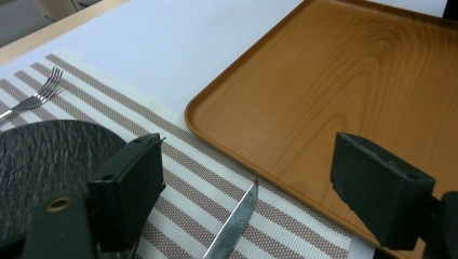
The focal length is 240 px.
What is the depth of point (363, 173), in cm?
8.2
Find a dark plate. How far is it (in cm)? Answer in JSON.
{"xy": [49, 157], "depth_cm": 22.8}
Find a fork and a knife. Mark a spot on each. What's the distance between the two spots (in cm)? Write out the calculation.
Fork: pixel (37, 94), depth ≈ 30.1 cm
Knife: pixel (232, 221), depth ≈ 19.7 cm
Difference in the image plane ≈ 28.0 cm
Depth difference = 30.1 - 19.7 = 10.4 cm
Total distance = √(difference in the image plane² + depth difference²) = √(28.0² + 10.4²) = 29.9 cm
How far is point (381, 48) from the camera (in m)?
0.338
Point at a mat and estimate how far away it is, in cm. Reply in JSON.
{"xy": [189, 178], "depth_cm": 22.3}
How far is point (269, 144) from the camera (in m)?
0.240
